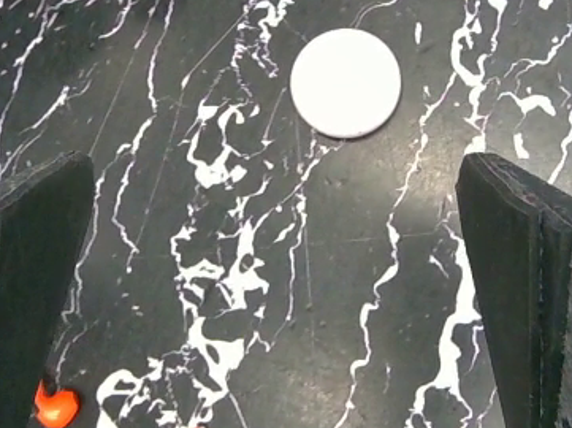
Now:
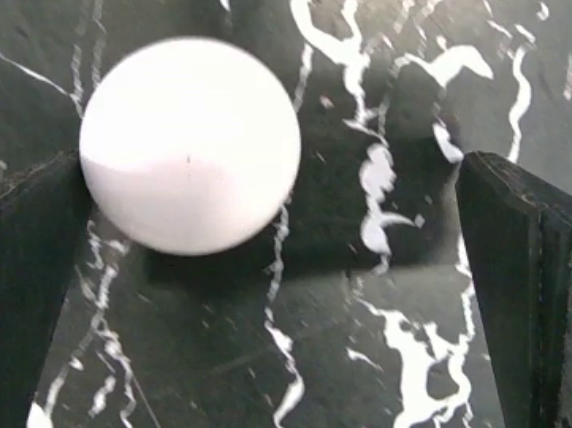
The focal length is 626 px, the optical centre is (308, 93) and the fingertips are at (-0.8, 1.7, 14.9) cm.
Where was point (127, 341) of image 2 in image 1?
[309, 204]
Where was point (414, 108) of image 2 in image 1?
[504, 121]
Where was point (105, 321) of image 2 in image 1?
[302, 188]
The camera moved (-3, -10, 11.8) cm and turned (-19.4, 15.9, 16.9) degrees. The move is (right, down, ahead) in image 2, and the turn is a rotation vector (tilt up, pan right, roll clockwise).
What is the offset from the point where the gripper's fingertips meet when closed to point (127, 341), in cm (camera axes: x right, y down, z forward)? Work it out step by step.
In image 1: (309, 204)
Lens distortion: small
Corrected for the turn = (309, 204) rotated by (19.4, -15.9, -16.9) degrees = (134, 13)
Parallax in y = 13 - 341 = -328 px
Pixels from centre = 13 - 93 = -80 px
Depth = (focal length * move down - pixels from centre * move ahead) / parallax = (626 * (-10) - (-80) * 11.8) / (-328) = (-6260 - (-944)) / (-328) = -5316 / (-328) = 16.2 cm
Right of the camera = (x - centre x) * depth / focal length = (127 - 308) * 16.2 / 626 = -4.7 cm
Down from the camera = (y - centre y) * depth / focal length = (341 - 93) * 16.2 / 626 = 6.4 cm
Offset = (right, down, depth) - fingertips = (-4.7, 6.4, 16.2) - (-0.8, 1.7, 14.9) = (-3.9, 4.7, 1.3) cm
If I closed now, would that point be between the fingertips? no
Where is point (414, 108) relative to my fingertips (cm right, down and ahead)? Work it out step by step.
In image 1: (504, 121)
Lens distortion: small
Corrected for the turn = (504, 121) rotated by (19.4, -15.9, -16.9) degrees = (298, -125)
Parallax in y = -125 - 108 = -233 px
Pixels from centre = -125 - 93 = -218 px
Depth = (focal length * move down - pixels from centre * move ahead) / parallax = (626 * (-10) - (-218) * 11.8) / (-233) = (-6260 - (-2572.4)) / (-233) = -3687.6 / (-233) = 15.8 cm
Right of the camera = (x - centre x) * depth / focal length = (414 - 308) * 15.8 / 626 = 2.7 cm
Down from the camera = (y - centre y) * depth / focal length = (108 - 93) * 15.8 / 626 = 0.4 cm
Offset = (right, down, depth) - fingertips = (2.7, 0.4, 15.8) - (-0.8, 1.7, 14.9) = (3.5, -1.3, 0.9) cm
If I closed now, would that point be between the fingertips? maybe
